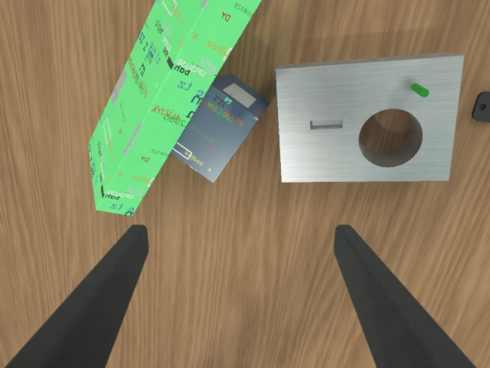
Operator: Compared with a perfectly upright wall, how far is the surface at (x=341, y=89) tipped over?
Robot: 90°
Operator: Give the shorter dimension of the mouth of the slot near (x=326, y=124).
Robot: 0.2 in
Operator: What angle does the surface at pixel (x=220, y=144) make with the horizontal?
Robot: 0°
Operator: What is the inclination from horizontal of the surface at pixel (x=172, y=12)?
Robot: 51°
